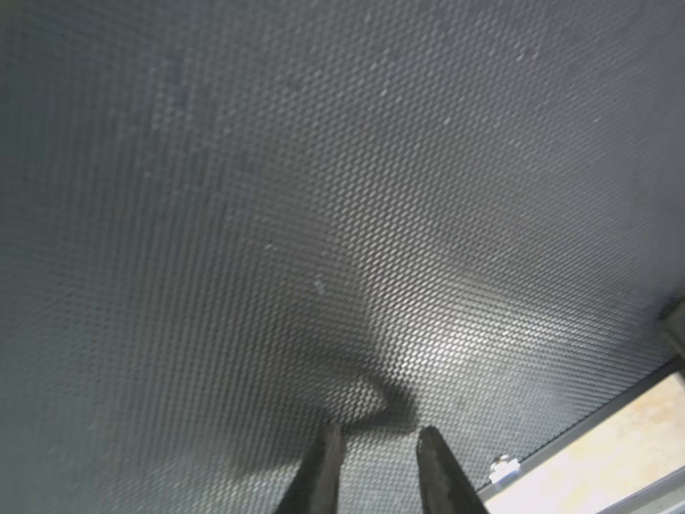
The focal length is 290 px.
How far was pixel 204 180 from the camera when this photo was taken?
0.248ft

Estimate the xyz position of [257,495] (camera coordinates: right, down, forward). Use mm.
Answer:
(-27, 71, 93)

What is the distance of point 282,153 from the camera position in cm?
7.6

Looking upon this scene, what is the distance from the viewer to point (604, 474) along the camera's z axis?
199 millimetres

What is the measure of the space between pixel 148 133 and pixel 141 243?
0.081 feet

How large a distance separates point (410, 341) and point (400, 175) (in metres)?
0.048

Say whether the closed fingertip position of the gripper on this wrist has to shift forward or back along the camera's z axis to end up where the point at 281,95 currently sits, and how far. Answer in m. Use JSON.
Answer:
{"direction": "back", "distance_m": 0.021}

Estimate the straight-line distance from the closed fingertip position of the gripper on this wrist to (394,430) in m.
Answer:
0.010

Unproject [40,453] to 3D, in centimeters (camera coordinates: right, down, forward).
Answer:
(-8.0, 4.9, 8.3)

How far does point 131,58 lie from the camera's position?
0.231 feet

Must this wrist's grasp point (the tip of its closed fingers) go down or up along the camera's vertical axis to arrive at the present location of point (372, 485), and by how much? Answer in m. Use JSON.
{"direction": "down", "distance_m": 0.022}

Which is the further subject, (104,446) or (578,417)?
(578,417)

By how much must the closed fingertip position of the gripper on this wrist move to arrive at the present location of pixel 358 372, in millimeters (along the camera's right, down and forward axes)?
(-3, -18, -4)

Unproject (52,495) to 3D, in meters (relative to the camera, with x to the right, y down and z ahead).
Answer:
(-0.081, 0.062, 0.086)

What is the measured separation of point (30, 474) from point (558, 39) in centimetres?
18.1

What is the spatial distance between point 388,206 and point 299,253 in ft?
0.091

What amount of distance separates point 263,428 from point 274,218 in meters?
0.060

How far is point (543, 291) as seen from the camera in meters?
0.093

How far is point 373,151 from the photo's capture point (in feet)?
0.252

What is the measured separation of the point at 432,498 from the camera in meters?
0.070

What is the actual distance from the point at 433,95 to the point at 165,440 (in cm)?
11.7

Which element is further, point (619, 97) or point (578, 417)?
point (578, 417)

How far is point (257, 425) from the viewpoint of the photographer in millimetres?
89

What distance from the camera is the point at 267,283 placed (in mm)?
82
